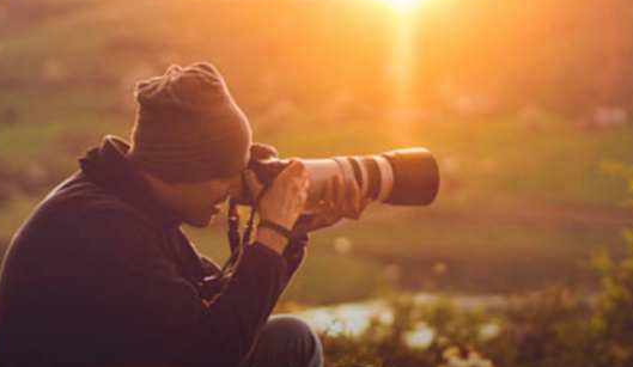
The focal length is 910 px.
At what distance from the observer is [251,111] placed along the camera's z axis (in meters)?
19.4

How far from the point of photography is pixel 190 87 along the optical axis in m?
2.22

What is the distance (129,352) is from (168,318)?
12cm

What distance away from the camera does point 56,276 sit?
6.97 feet

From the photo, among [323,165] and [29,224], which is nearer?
[29,224]

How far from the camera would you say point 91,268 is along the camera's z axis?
83.9 inches

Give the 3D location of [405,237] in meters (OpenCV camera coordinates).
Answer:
(1.46, 0.89, 15.16)

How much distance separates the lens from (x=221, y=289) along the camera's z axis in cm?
244

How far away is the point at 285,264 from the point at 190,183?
32 cm

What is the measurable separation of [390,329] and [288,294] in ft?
17.3

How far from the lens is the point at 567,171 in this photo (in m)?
15.7

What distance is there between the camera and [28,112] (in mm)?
24648

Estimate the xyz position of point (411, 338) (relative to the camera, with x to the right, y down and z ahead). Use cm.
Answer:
(51, 83, 491)

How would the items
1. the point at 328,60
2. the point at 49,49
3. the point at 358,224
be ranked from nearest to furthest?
the point at 358,224, the point at 328,60, the point at 49,49

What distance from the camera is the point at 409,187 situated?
2.83 metres

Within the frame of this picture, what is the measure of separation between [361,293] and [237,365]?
981 cm

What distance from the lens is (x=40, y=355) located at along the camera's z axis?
2.13 m

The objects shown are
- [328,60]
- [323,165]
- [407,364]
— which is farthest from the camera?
[328,60]

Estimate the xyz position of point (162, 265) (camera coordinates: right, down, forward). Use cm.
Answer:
(-37, 20, 220)

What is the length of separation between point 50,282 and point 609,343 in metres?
3.56

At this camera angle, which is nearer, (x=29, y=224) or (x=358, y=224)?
(x=29, y=224)

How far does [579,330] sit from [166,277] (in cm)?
354

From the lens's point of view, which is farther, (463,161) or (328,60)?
(328,60)
